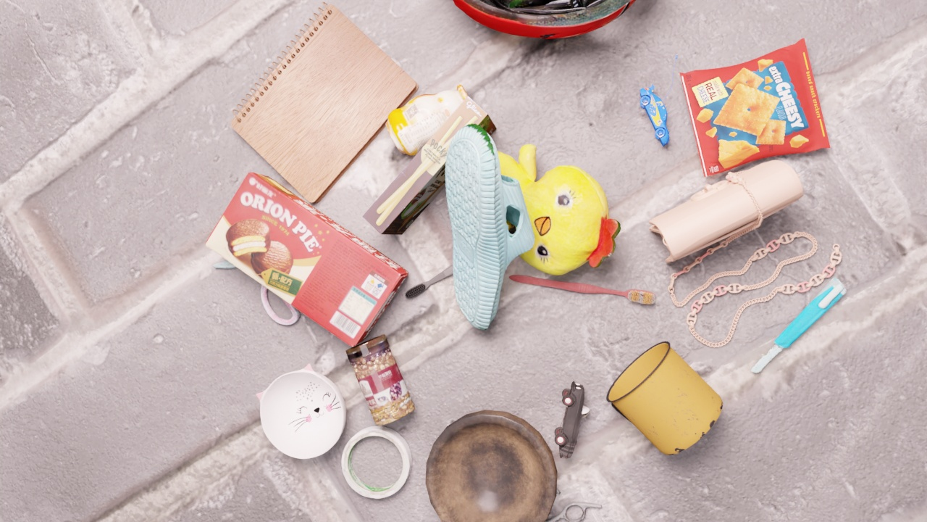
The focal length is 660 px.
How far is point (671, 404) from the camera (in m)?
0.749
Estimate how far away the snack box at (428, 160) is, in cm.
81.8
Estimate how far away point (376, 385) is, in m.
0.835
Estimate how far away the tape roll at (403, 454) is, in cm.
88.9
